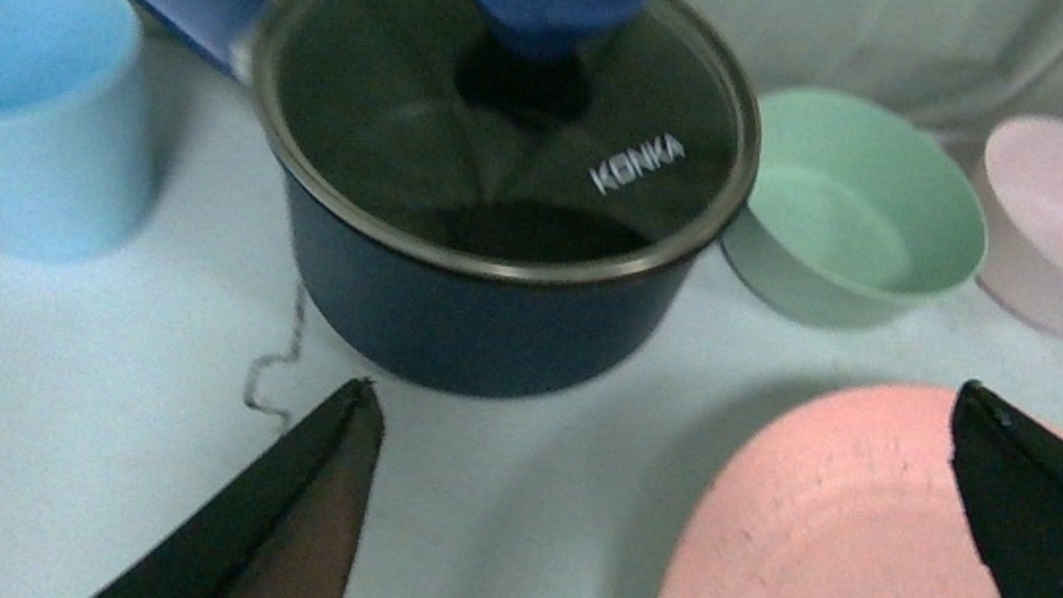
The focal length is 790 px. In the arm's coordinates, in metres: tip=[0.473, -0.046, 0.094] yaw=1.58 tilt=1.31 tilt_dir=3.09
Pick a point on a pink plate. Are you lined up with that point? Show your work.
Pink plate: at (825, 563)
Going straight down, the gripper lands: below the image
Error right in the image ≈ 0.114 m
Error up in the image ≈ 0.047 m
Image right, in the arm's axes = (cos(yaw), sin(yaw)) = (cos(1.58), sin(1.58)) = (-0.009, 1.000)
Image up, in the arm's axes = (-sin(yaw), cos(yaw)) = (-1.000, -0.009)
Move = error right * image right + error up * image up = 0.114 * (-0.009, 1.000) + 0.047 * (-1.000, -0.009) = (-0.048, 0.114) m
Target = tip + move = (0.473, -0.046) + (-0.048, 0.114) = (0.425, 0.068) m
Distance to move = sqrt((-0.048)^2 + 0.114^2) = 0.124 m
Lined up (within 0.02 m)? 0.124 >= 0.02, so no
